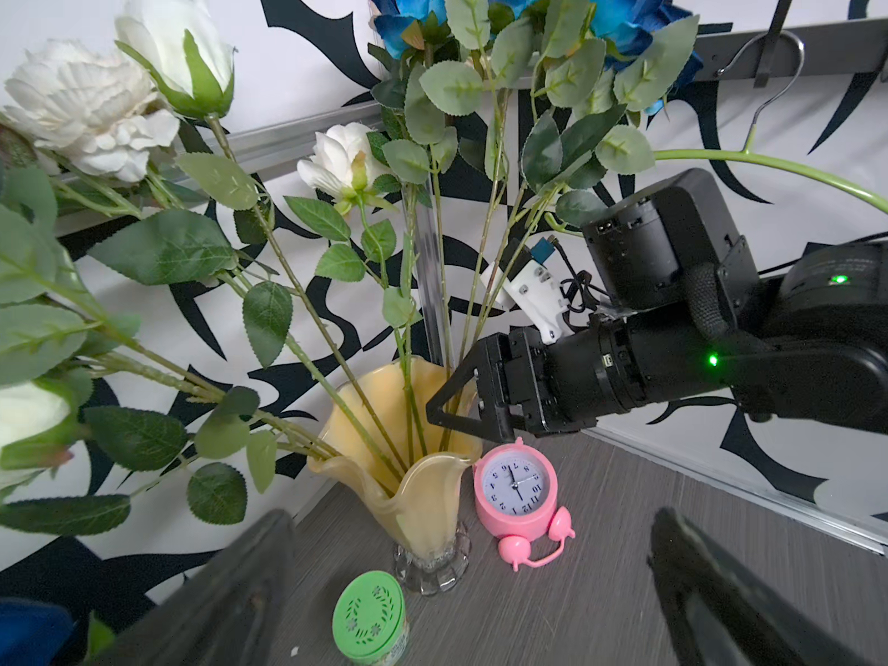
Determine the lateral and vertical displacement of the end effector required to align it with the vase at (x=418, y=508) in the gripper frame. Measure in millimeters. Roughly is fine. left: 38 / down: 178
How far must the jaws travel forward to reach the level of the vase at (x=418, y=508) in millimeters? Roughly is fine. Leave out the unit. 145
